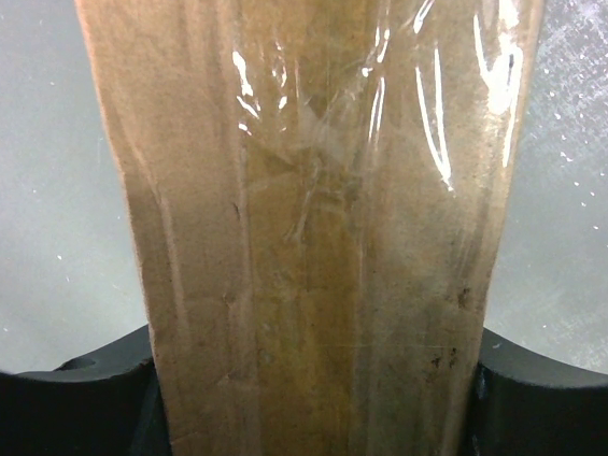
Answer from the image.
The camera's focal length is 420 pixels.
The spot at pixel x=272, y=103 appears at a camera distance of 6.4 centimetres.
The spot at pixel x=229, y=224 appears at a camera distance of 7.0 centimetres.
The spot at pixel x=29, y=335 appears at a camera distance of 35.1 centimetres.
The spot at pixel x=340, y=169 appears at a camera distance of 6.6 centimetres.
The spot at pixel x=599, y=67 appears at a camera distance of 19.6 centimetres.
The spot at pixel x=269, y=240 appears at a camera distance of 7.1 centimetres.
